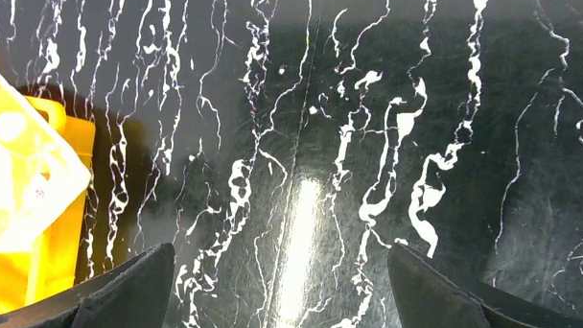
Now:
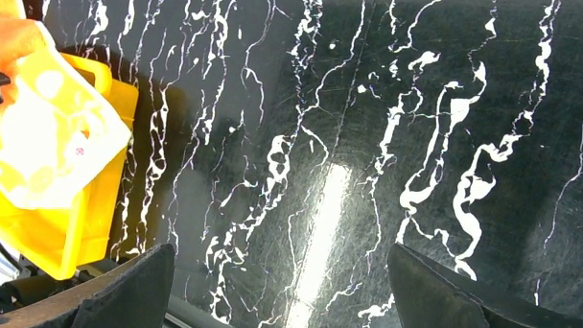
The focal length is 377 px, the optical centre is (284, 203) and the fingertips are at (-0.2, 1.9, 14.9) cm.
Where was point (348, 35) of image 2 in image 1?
[296, 59]
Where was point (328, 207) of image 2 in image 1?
[291, 226]
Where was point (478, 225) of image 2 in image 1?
[433, 232]
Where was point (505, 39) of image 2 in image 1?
[439, 56]
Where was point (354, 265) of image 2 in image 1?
[322, 281]
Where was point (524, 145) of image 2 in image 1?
[467, 153]
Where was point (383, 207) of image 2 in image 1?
[343, 222]
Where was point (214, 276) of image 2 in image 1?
[185, 306]
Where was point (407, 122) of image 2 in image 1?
[358, 138]
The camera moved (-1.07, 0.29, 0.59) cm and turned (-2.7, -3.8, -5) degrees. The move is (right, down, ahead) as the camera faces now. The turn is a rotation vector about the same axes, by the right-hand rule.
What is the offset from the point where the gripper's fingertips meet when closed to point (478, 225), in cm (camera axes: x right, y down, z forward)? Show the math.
In image 1: (433, 232)
Lens distortion: small
With the camera's turn undone = (433, 232) rotated by (2.7, 3.8, 5) degrees = (460, 229)
Disparity in x = 460 − 478 = -18 px
Pixels from centre = 460 − 284 = 176 px
Depth = (focal length × move right − pixels from centre × move ahead) / disparity = (377 × (-1.07) − 176 × 0.59) / (-18) = (-403.39 − 103.84) / (-18) = -507.23 / (-18) = 28.2 cm
Right of the camera = (x − centre x) × depth / focal length = (478 − 284) × 28.2 / 377 = 14.5 cm
Down from the camera = (y − centre y) × depth / focal length = (225 − 203) × 28.2 / 377 = 1.6 cm
Offset = (right, down, depth) − fingertips = (14.5, 1.6, 28.2) − (-0.2, 1.9, 14.9) = (14.7, -0.3, 13.3) cm
Between the fingers? no
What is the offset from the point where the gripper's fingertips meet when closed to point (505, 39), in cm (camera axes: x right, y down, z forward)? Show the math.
In image 1: (439, 56)
Lens distortion: small
With the camera's turn undone = (439, 56) rotated by (2.7, 3.8, 5) degrees = (486, 46)
Disparity in x = 486 − 505 = -19 px
Pixels from centre = 486 − 284 = 202 px
Depth = (focal length × move right − pixels from centre × move ahead) / disparity = (377 × (-1.07) − 202 × 0.59) / (-19) = (-403.39 − 119.18) / (-19) = -522.57 / (-19) = 27.5 cm
Right of the camera ≈ 16.4 cm
Down from the camera ≈ -12.1 cm
Offset = (right, down, depth) − fingertips = (16.4, -12.1, 27.5) − (-0.2, 1.9, 14.9) = (16.6, -14.0, 12.6) cm
Between the fingers? no
